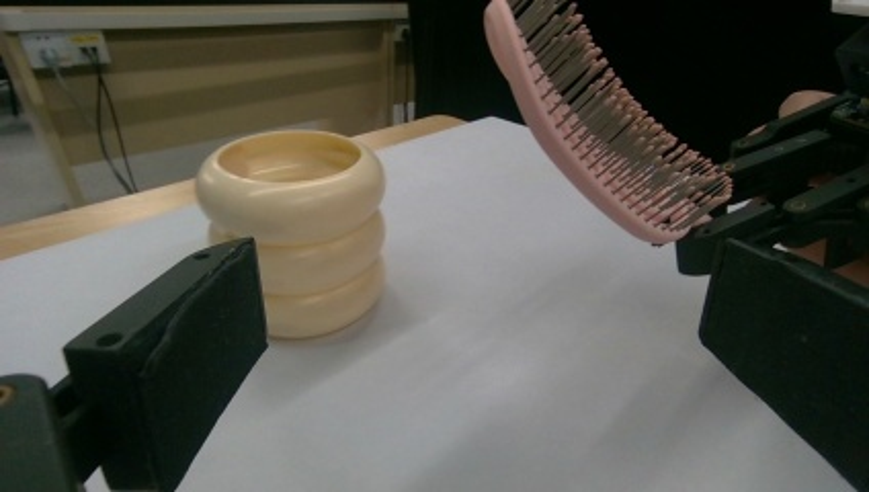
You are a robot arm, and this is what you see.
What is the distance between the camera and the pink hairbrush?
(1) 58 inches
(2) 28 inches
(3) 6 inches
(4) 13 inches
Answer: 3
How much is the width of the cream ribbed cup?
(1) 16 inches
(2) 8 inches
(3) 4 inches
Answer: 3
